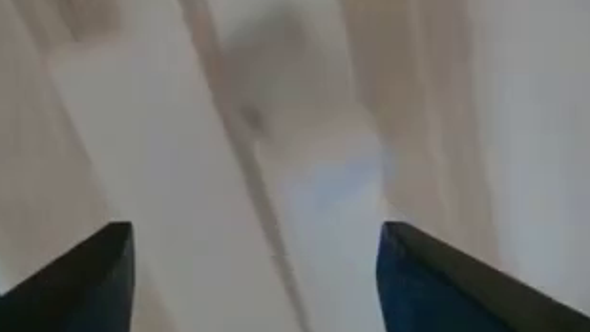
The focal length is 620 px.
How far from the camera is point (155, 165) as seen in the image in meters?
0.200

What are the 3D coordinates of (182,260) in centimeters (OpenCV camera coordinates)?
(-4.2, 3.5, 22.3)

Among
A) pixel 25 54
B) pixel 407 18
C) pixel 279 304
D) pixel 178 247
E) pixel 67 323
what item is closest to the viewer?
pixel 67 323

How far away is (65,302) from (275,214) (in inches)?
6.01

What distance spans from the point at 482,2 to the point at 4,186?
0.162m

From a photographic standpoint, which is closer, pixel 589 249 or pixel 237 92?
pixel 237 92

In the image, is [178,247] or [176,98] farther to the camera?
[178,247]

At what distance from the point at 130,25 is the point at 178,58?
0.057 ft

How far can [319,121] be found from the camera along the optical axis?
20.5cm

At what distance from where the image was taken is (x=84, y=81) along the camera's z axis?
7.04 inches

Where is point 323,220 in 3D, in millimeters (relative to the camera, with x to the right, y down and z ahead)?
(9, 19, 227)

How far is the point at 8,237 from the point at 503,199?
0.586 ft

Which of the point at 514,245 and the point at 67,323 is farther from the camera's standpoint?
the point at 514,245

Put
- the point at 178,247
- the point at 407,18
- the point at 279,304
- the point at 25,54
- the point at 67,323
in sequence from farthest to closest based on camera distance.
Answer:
the point at 279,304, the point at 178,247, the point at 407,18, the point at 25,54, the point at 67,323

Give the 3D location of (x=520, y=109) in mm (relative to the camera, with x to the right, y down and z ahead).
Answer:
(74, -19, 220)

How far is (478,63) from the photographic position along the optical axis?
0.207 m

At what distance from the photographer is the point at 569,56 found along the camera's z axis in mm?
213

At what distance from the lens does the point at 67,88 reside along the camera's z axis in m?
0.179

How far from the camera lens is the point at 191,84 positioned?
18.8 cm

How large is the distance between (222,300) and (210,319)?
0.034 ft

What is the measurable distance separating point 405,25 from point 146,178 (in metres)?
0.096

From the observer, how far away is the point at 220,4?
0.579 feet

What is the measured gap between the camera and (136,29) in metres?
0.174
